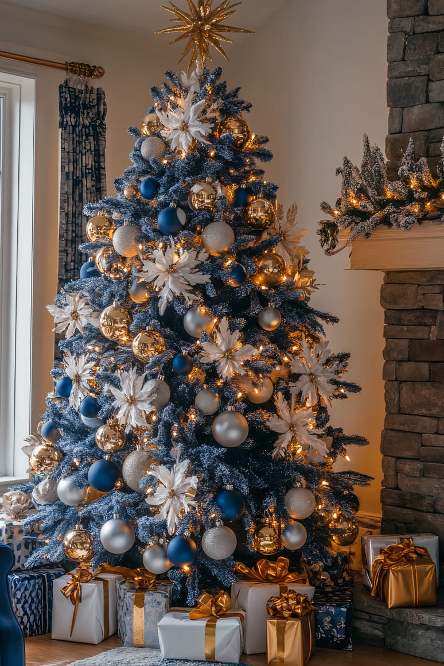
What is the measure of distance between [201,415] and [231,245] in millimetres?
675

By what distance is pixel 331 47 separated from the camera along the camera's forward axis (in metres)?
4.62

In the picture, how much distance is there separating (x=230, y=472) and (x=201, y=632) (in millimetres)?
601

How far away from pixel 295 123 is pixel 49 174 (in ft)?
4.88

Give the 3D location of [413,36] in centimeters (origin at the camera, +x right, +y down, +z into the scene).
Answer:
(87, -135, 372)

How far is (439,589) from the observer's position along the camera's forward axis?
11.6 ft

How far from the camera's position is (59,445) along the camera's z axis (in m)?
3.51

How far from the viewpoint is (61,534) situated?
11.1 feet

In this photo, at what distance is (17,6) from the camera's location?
4128 millimetres

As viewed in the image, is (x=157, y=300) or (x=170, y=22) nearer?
(x=157, y=300)

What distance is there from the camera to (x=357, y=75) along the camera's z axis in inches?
177

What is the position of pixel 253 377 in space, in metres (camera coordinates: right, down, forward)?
(0.12, 0.17, 3.18)

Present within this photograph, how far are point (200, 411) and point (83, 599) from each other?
35.6 inches

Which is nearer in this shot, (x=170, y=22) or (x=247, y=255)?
(x=247, y=255)

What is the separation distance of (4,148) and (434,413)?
2.58 meters

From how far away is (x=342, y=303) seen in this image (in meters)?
4.53

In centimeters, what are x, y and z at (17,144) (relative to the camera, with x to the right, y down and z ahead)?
(-108, -100, 432)

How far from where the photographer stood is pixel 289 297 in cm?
329

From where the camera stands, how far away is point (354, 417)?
4.50 m

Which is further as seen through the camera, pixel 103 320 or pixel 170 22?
pixel 170 22

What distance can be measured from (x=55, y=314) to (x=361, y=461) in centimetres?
192
